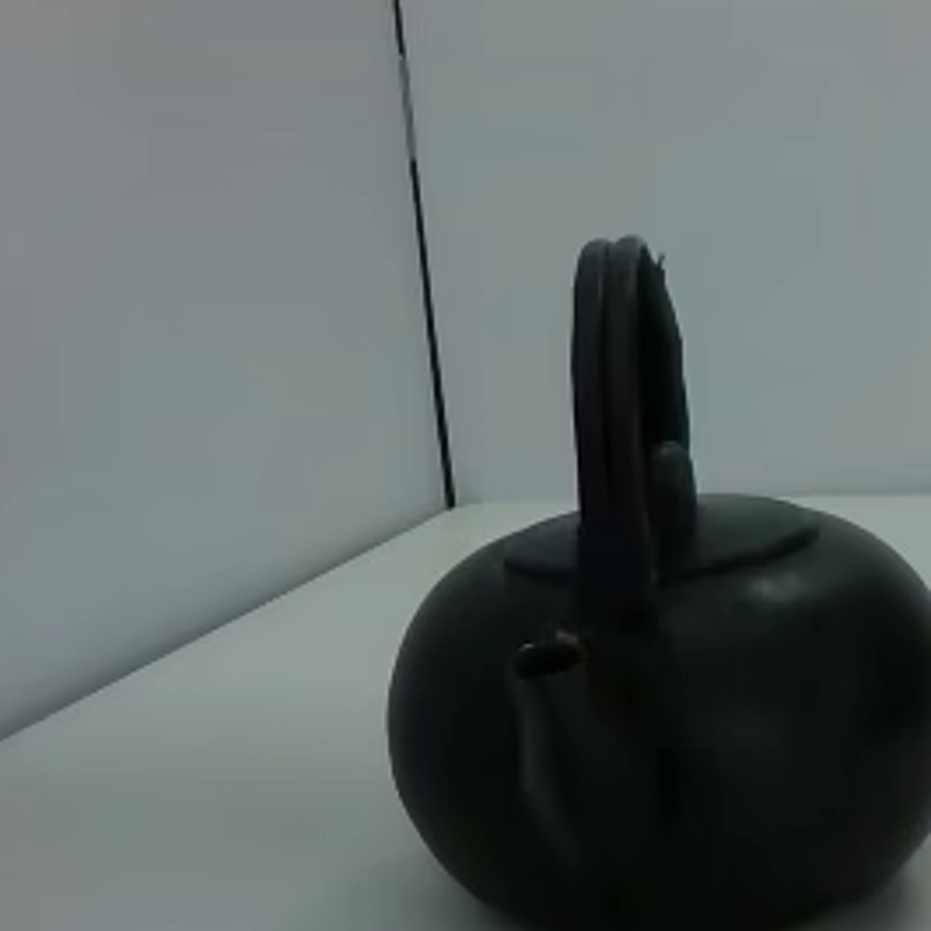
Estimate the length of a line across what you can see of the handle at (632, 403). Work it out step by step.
Real span ~ 8.5 cm
Endpoints: (627, 239), (639, 617)
Span in the image = sqrt((639 - 627)**2 + (617 - 239)**2) = 378 px
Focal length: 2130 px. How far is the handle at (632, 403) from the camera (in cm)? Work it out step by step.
Distance = focal length * real span / span in the image = 2130 * 8.5 / 378 = 47.9 cm
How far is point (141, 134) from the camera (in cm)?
77.3
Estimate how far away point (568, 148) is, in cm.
90.3
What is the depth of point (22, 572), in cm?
73.2
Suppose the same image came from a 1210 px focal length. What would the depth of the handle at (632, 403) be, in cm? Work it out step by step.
Distance = focal length * real span / span in the image = 1210 * 8.5 / 378 = 27.2 cm
